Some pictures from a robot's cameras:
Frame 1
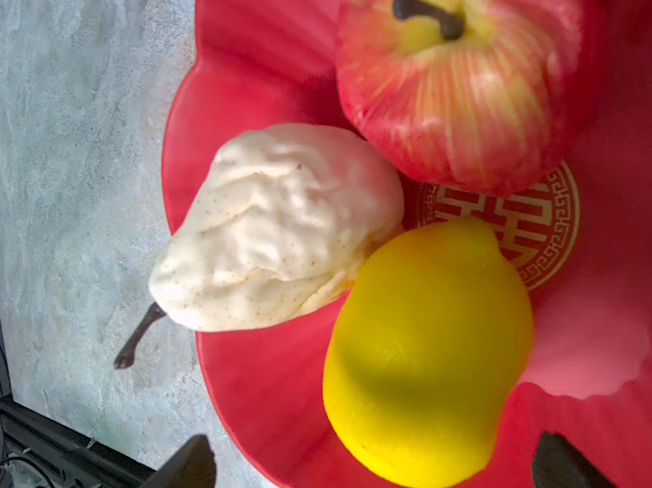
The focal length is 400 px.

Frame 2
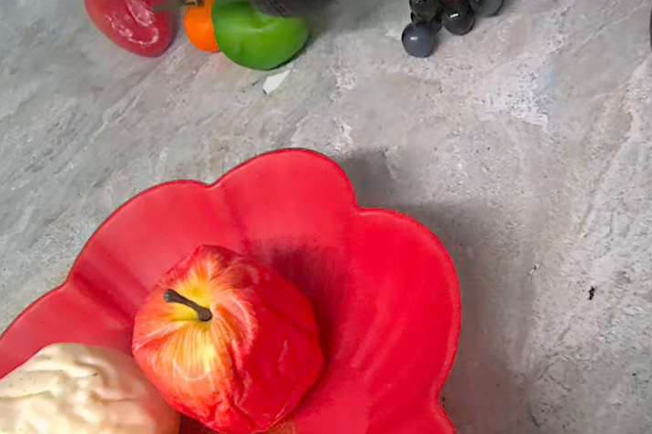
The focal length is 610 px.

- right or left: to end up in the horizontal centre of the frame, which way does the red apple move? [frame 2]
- Right.
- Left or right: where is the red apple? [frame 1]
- Right.
